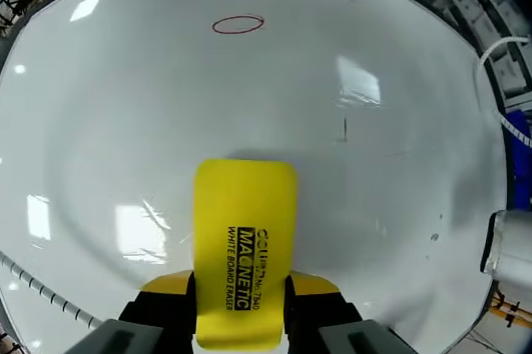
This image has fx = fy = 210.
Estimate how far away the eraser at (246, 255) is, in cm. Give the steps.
Real size ≈ 4.4 cm
Edges: (193, 253), (291, 257)
Apparent size = √((291 − 193)² + (257 − 253)²) = 98 px
Depth = focal length × real size / apparent size = 210 × 4.4 / 98 = 9.4 cm
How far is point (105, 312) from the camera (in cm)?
12.4
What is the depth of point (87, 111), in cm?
12.7
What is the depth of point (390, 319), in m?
0.129
